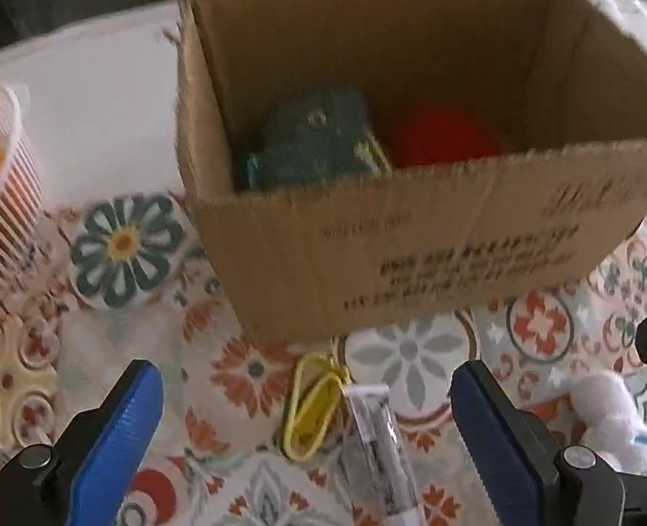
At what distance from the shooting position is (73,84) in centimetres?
39.4

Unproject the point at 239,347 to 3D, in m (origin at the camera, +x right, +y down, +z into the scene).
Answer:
(-0.051, 0.052, 0.269)

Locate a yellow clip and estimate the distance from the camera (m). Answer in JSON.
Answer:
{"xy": [312, 407], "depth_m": 0.236}

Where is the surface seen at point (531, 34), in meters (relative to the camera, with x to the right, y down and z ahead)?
(0.141, -0.151, 0.252)

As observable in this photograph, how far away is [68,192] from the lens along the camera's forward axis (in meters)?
0.33

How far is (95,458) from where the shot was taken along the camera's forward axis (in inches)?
2.99

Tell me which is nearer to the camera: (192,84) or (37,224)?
(192,84)

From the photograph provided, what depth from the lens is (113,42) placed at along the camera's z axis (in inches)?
16.71

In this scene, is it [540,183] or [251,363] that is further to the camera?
[251,363]

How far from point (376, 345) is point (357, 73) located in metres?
0.17

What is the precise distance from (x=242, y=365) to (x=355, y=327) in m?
0.07

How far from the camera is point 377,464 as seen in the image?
216 millimetres

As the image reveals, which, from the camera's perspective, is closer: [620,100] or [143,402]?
[143,402]

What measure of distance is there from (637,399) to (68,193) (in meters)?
0.46

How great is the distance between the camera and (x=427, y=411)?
0.816ft

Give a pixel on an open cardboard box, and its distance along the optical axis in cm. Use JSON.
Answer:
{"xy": [408, 256], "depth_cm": 18.4}

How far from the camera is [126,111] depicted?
36.8cm

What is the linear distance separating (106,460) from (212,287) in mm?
211

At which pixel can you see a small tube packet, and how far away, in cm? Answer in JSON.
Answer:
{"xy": [386, 477], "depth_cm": 21.4}

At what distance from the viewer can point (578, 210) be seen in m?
0.18
